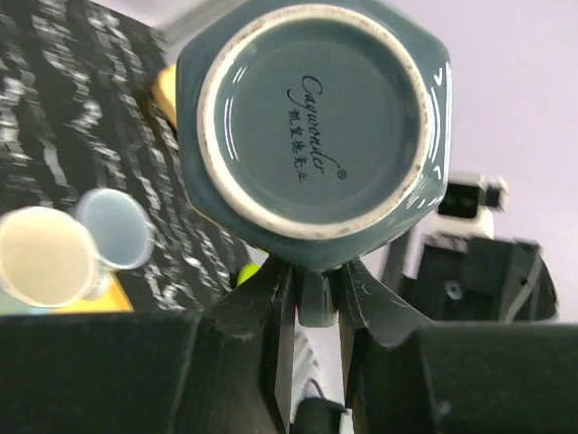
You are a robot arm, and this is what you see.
To pick up the grey-blue mug, how wide is it across in centimetres? Return JSON.
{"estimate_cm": 5.9}
